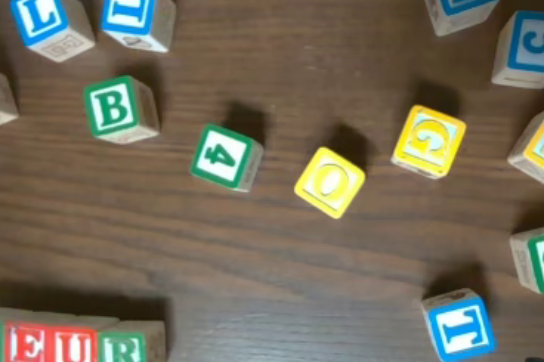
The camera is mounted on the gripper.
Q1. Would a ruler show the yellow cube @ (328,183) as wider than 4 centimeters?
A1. No.

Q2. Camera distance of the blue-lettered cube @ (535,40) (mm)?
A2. 243 millimeters.

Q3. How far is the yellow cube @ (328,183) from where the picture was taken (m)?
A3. 0.260 meters.

